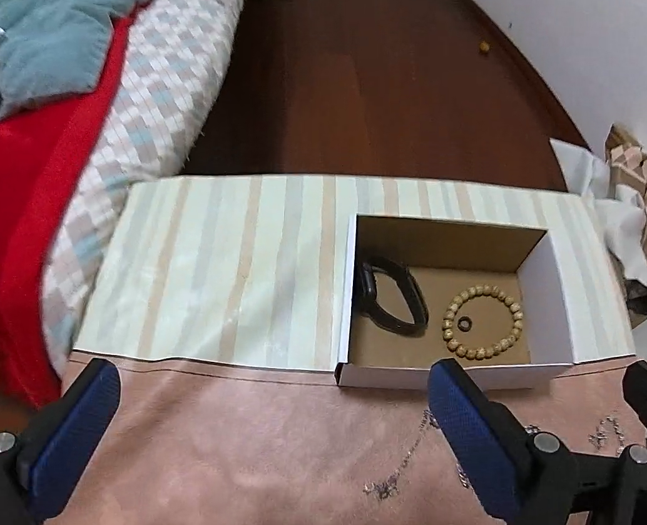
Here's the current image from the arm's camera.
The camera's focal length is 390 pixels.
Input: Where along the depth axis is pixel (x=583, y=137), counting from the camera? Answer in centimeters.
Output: 99.5 centimeters
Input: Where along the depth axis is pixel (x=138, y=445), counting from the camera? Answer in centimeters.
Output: 25.6 centimeters
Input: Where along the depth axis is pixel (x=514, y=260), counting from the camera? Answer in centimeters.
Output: 32.4 centimeters
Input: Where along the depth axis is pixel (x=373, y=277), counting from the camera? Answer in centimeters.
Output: 30.7 centimeters
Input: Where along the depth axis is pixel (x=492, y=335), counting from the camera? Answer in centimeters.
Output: 31.0 centimeters
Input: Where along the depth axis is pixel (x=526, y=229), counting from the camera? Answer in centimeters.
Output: 28.7 centimeters
